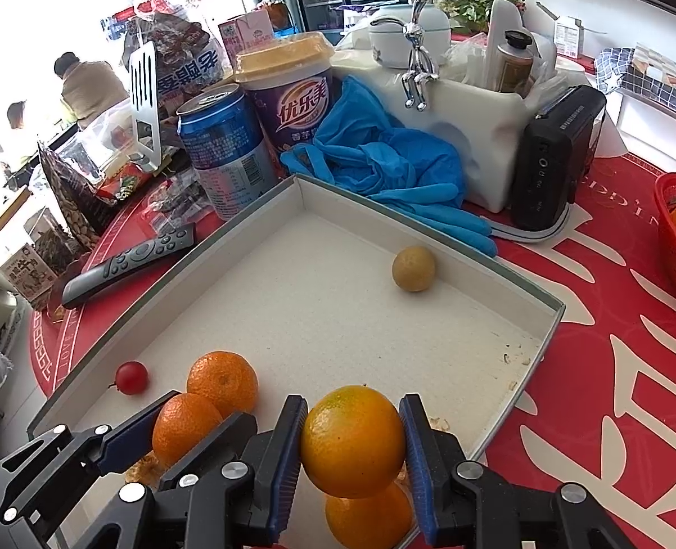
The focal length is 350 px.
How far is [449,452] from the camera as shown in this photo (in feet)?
0.263

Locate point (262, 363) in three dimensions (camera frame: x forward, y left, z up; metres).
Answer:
(0.194, 0.044, -0.051)

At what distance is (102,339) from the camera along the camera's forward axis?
18.9 cm

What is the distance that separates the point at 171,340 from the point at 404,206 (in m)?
0.181

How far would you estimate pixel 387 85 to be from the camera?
0.232 metres

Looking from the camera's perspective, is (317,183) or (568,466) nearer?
(568,466)

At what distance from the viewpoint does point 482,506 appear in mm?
57

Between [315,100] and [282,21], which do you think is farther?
[282,21]

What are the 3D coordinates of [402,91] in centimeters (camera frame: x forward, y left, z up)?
(22.5, -4.5, 13.4)

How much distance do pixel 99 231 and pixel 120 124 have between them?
0.535ft

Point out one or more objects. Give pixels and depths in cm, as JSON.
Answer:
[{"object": "yellow-orange orange", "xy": [353, 440], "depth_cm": 8.9}]

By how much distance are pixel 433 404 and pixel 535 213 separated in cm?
15.0

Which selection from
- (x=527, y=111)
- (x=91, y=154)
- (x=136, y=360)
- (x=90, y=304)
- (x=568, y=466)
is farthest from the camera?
(x=91, y=154)

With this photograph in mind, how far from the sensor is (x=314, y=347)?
0.639 ft

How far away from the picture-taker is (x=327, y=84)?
9.89 inches

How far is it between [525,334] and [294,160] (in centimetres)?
20.1

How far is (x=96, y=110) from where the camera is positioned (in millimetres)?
1361

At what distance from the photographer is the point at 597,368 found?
0.153 meters
